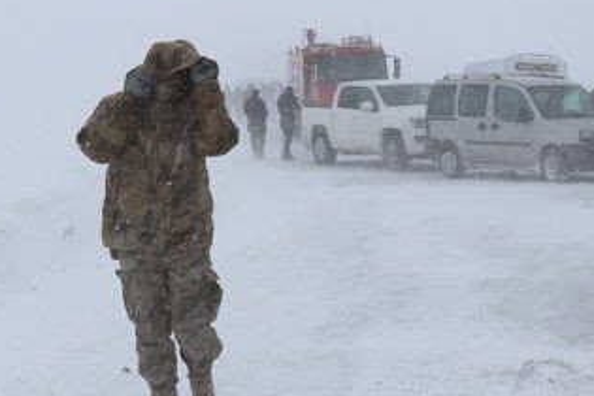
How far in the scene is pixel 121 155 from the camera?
15.0 ft

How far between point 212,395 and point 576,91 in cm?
1325

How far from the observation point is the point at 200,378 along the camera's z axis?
15.8 feet

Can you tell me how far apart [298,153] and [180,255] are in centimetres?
2109

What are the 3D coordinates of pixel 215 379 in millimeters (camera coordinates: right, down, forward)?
(-493, 1104, 5805)

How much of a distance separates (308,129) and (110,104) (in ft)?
60.5

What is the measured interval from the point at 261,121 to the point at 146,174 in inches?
733

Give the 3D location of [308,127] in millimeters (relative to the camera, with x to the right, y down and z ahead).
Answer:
(268, -1692, 22782)

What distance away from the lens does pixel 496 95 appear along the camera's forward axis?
56.5 feet

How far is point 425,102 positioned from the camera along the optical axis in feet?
67.4

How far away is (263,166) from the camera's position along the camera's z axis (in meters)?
21.7

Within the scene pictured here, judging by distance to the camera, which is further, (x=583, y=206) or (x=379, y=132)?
(x=379, y=132)

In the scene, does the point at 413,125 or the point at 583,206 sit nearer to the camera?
the point at 583,206

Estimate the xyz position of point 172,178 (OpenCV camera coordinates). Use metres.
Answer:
(-0.60, -0.10, 4.56)

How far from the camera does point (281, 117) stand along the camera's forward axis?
78.1 ft

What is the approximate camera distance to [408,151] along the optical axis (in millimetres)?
19452

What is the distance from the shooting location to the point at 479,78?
17.6 m

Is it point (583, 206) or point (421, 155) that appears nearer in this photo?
point (583, 206)

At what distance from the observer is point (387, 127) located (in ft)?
65.1

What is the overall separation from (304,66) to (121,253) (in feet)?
70.5

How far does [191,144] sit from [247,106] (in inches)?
733
